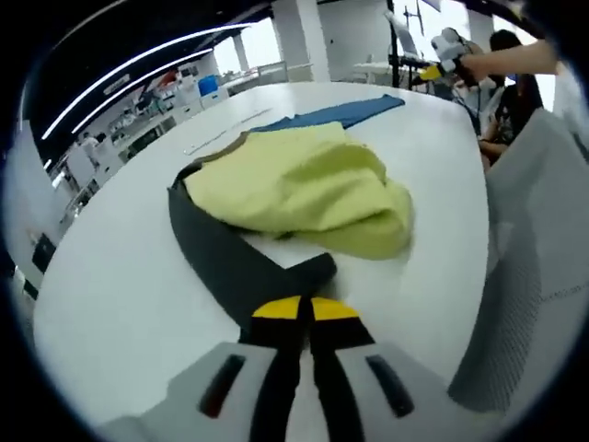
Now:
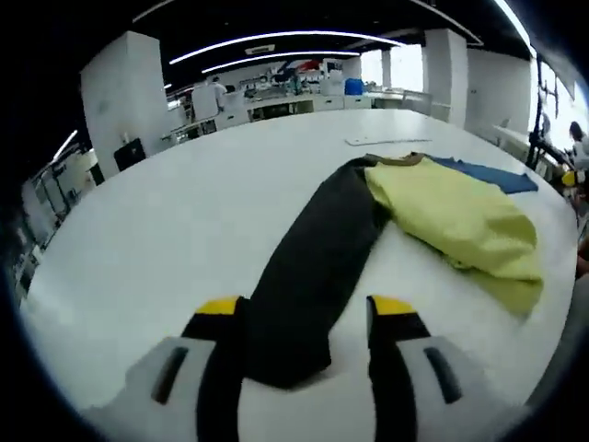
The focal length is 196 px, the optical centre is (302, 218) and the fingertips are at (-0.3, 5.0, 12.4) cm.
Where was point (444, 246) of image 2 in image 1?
[252, 223]
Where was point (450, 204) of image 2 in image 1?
[257, 174]
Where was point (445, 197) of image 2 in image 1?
[256, 168]
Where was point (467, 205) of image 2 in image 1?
[276, 166]
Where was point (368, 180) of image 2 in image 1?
[187, 190]
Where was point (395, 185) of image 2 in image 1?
[203, 183]
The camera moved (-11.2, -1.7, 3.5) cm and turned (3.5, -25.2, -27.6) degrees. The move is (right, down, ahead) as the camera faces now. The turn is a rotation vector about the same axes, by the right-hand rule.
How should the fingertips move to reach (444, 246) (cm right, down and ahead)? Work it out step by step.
Same point in image 1: (252, 223)
Lens distortion: too large to triangulate
Depth ≈ 15.6 cm
Right of the camera ≈ 14.3 cm
Down from the camera ≈ 2.8 cm
Offset = (right, down, depth) - fingertips = (14.3, 2.8, 15.6) - (-0.3, 5.0, 12.4) = (14.6, -2.2, 3.2) cm
Between the fingers? no
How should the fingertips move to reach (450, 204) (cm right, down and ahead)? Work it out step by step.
Same point in image 1: (257, 174)
Lens distortion: too large to triangulate
Depth ≈ 19.1 cm
Right of the camera ≈ 18.4 cm
Down from the camera ≈ -1.7 cm
Offset = (right, down, depth) - fingertips = (18.4, -1.7, 19.1) - (-0.3, 5.0, 12.4) = (18.7, -6.7, 6.7) cm
Between the fingers? no
